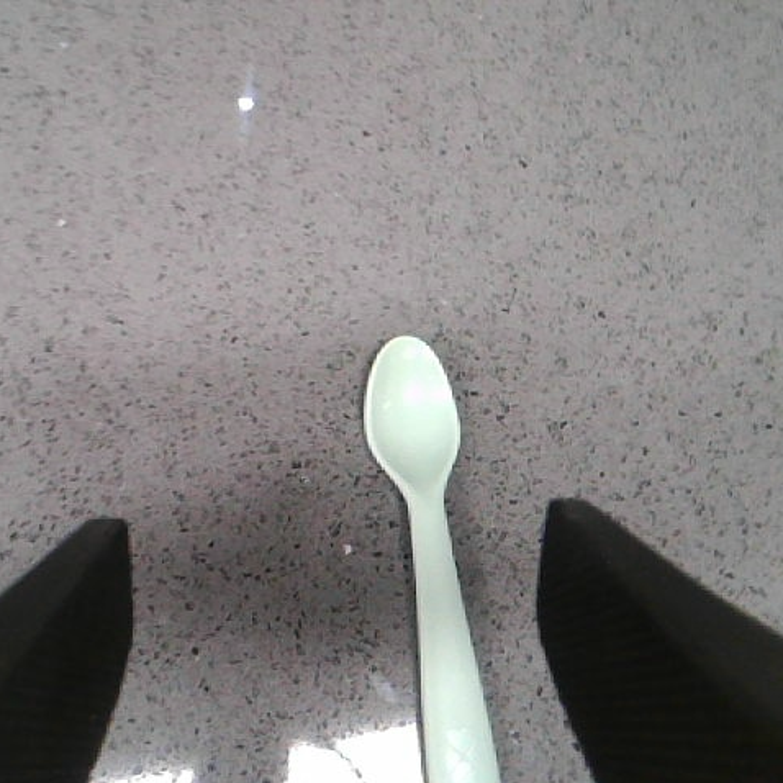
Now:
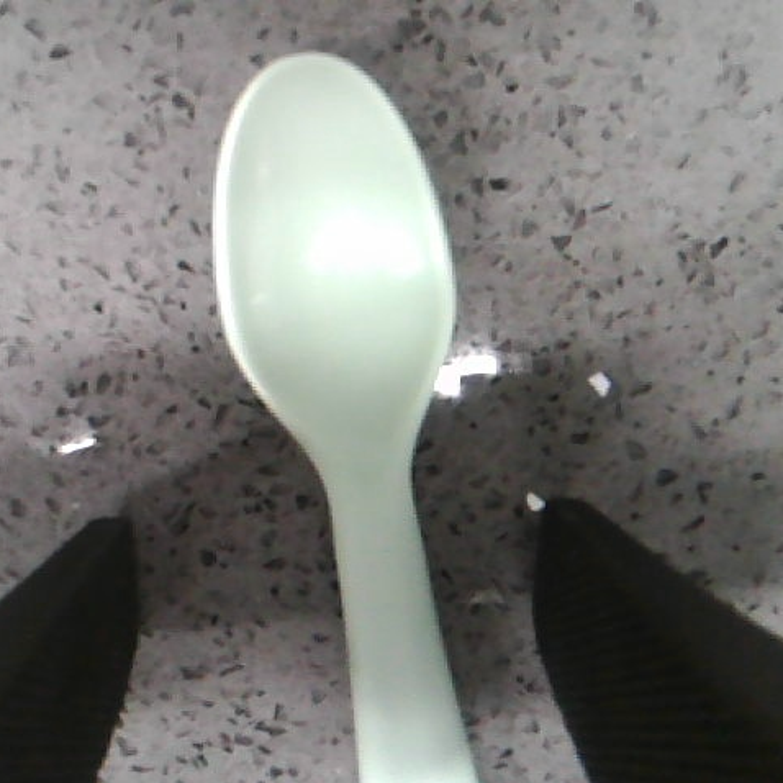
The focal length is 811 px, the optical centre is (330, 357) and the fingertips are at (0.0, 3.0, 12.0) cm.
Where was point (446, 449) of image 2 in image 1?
[456, 503]
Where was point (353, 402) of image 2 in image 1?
[417, 466]
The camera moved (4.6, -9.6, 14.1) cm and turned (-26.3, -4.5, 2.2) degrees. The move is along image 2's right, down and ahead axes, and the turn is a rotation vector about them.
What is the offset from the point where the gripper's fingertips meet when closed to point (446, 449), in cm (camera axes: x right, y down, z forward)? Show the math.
In image 1: (456, 503)
Lens distortion: small
Corrected for the turn = (456, 503) rotated by (26.3, 4.5, -2.2) degrees = (526, 116)
Shift in y = 116 - 449 = -333 px
Pixels from centre = 116 - 357 = -241 px
Depth = (focal length * move down - pixels from centre * move ahead) / shift = (811 * (-9.6) - (-241) * 14.1) / (-333) = (-7785.6 - (-3398.1)) / (-333) = -4387.5 / (-333) = 13.2 cm
Right of the camera = (x - centre x) * depth / focal length = (446 - 330) * 13.2 / 811 = 1.9 cm
Down from the camera = (y - centre y) * depth / focal length = (449 - 357) * 13.2 / 811 = 1.5 cm
From the fingertips = (right, down, depth) - fingertips = (1.9, 1.5, 13.2) - (0.0, 3.0, 12.0) = (1.9, -1.5, 1.2) cm
Is that point where the fingertips would close? no
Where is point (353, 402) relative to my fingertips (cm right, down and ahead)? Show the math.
In image 1: (417, 466)
Lens distortion: small
Corrected for the turn = (417, 466) rotated by (26.3, 4.5, -2.2) degrees = (486, 77)
Shift in y = 77 - 402 = -325 px
Pixels from centre = 77 - 357 = -280 px
Depth = (focal length * move down - pixels from centre * move ahead) / shift = (811 * (-9.6) - (-280) * 14.1) / (-325) = (-7785.6 - (-3948)) / (-325) = -3837.6 / (-325) = 11.8 cm
Right of the camera = (x - centre x) * depth / focal length = (353 - 330) * 11.8 / 811 = 0.3 cm
Down from the camera = (y - centre y) * depth / focal length = (402 - 357) * 11.8 / 811 = 0.7 cm
From the fingertips = (right, down, depth) - fingertips = (0.3, 0.7, 11.8) - (0.0, 3.0, 12.0) = (0.3, -2.3, -0.2) cm
Is that point where the fingertips would close? no
